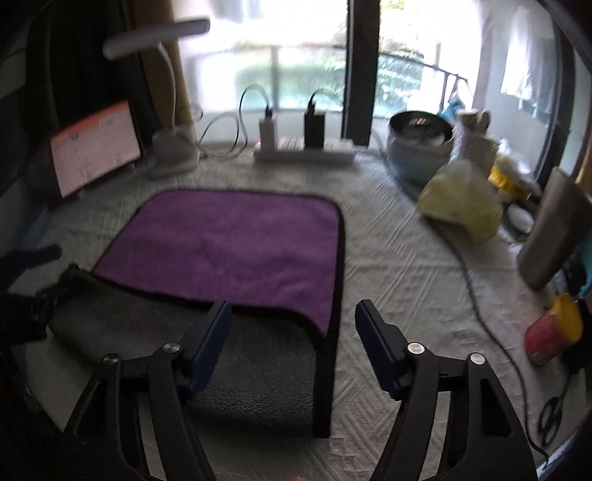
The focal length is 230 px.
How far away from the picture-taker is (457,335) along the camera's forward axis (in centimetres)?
15.5

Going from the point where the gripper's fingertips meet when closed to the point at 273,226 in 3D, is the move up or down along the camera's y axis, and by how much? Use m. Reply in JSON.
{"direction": "up", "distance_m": 0.055}

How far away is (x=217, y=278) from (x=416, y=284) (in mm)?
196

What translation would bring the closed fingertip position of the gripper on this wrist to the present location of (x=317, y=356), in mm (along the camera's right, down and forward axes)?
(17, 47, 22)

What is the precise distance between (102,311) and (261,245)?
190mm

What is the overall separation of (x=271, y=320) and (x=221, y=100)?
184.6cm

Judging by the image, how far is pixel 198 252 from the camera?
0.23 meters

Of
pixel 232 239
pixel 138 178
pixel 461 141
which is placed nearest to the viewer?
pixel 232 239

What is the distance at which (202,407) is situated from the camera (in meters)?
0.12

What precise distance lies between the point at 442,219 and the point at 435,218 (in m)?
0.01

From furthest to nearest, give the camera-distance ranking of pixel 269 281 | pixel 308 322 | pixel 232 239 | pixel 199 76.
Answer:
1. pixel 199 76
2. pixel 232 239
3. pixel 269 281
4. pixel 308 322

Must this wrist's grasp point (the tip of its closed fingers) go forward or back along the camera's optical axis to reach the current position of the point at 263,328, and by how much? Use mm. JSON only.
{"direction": "forward", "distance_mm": 40}

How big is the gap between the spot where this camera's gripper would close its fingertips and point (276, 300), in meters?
0.06

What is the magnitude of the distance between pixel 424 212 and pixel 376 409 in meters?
0.24

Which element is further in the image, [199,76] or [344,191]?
[199,76]

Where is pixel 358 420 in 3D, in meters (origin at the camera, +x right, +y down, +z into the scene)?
(0.046, 0.125, 0.118)

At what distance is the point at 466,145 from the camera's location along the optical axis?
0.970 ft

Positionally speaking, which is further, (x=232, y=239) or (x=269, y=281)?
(x=232, y=239)

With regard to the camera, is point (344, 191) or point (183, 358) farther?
point (344, 191)

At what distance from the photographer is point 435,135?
300 millimetres

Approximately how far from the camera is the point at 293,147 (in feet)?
1.29

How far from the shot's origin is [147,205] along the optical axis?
0.30 meters

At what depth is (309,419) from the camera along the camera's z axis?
11.4 centimetres

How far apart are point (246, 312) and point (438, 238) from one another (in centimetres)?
24.1

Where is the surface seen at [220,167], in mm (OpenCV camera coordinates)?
(-135, -140, 395)

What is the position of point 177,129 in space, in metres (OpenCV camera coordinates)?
(-0.239, -0.232, 0.385)

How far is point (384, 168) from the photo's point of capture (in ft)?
1.28
